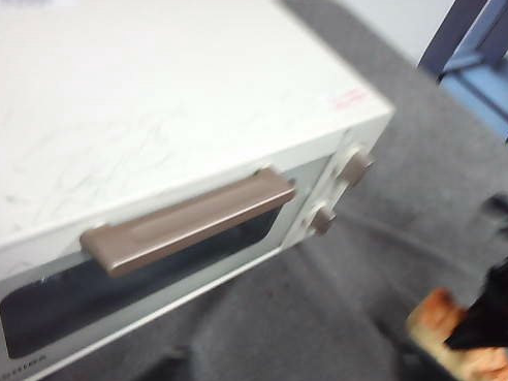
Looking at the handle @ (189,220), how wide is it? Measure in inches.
1.0 inches
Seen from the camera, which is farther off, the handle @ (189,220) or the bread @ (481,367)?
The bread
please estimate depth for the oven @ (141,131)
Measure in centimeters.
27.7 centimeters
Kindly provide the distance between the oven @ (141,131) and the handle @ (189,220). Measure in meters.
0.062 meters
